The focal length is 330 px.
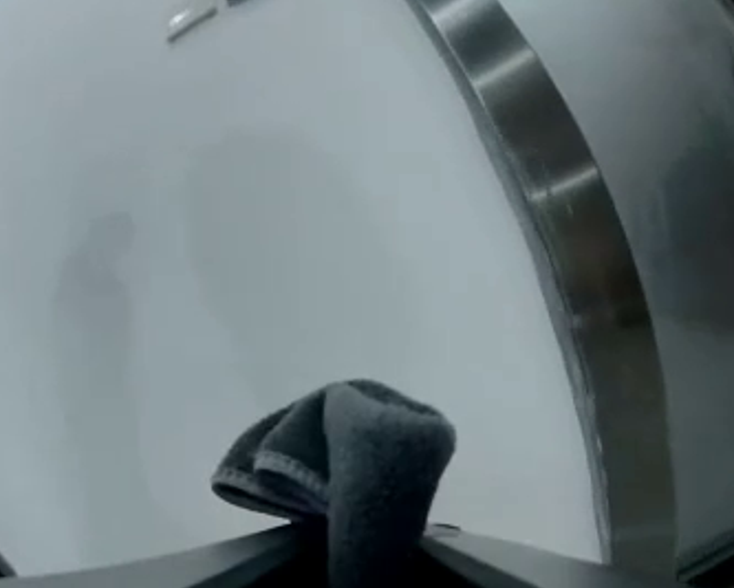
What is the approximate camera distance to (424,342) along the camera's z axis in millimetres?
261

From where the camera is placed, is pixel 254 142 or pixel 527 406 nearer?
pixel 527 406

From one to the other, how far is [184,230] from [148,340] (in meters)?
0.122

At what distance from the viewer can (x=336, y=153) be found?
0.285 meters

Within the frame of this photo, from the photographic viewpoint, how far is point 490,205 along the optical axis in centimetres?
25.8

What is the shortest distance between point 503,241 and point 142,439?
16.37 inches

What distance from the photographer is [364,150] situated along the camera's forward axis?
28.1cm

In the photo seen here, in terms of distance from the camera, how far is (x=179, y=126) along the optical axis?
32.7 cm

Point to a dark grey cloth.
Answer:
(358,483)

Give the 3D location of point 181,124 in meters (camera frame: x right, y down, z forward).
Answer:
(-0.199, -0.192, 0.326)

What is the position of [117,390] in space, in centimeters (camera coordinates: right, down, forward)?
(-28.9, 10.2, 31.7)

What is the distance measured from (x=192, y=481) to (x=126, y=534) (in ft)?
0.537

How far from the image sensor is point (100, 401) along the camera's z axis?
0.319 metres

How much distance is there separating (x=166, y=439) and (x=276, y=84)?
0.384 metres

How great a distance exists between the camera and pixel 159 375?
307mm

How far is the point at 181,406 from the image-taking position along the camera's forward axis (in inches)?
11.77

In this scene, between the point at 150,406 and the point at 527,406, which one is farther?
the point at 150,406
